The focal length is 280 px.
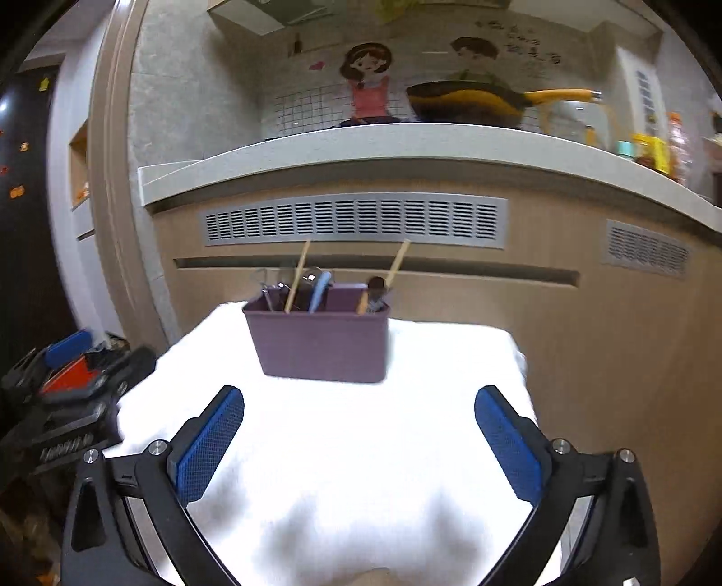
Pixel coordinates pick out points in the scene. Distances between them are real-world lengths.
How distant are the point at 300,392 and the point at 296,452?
0.317 feet

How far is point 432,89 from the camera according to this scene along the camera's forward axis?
462mm

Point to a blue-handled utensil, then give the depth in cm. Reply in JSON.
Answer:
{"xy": [319, 291], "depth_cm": 38.0}

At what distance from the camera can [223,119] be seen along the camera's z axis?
0.72 meters

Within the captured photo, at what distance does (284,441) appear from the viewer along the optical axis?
0.27m

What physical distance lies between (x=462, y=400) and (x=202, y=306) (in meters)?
0.62

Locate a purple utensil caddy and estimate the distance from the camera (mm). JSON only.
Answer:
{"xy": [323, 343], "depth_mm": 335}

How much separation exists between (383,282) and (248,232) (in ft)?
1.03

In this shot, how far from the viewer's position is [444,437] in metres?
0.27

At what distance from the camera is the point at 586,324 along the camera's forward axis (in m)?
0.39

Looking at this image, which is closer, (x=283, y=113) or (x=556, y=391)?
(x=556, y=391)

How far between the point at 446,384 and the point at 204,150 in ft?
3.00

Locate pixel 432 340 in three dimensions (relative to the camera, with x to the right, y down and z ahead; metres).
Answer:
(0.118, 0.057, 0.435)

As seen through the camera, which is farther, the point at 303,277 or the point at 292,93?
the point at 292,93

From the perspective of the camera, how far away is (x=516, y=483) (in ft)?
0.22

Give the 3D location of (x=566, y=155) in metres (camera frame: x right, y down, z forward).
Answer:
(0.301, -0.219, 0.275)

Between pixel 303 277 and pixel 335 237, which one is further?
pixel 335 237

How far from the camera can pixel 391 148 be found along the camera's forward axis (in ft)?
1.16

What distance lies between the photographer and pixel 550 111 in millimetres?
611
